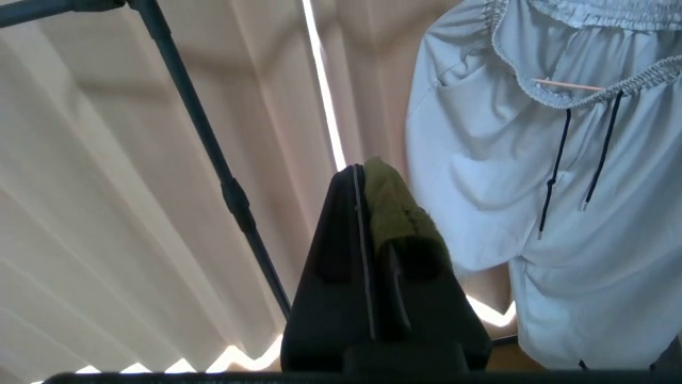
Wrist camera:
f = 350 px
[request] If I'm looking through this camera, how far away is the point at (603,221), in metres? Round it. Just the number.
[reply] 0.49
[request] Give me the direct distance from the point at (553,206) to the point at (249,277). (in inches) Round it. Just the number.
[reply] 31
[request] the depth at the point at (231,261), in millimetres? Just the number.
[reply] 931
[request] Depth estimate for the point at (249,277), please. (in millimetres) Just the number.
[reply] 1003
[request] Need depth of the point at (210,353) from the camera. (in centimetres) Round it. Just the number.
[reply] 124
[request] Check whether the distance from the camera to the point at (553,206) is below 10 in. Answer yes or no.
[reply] no
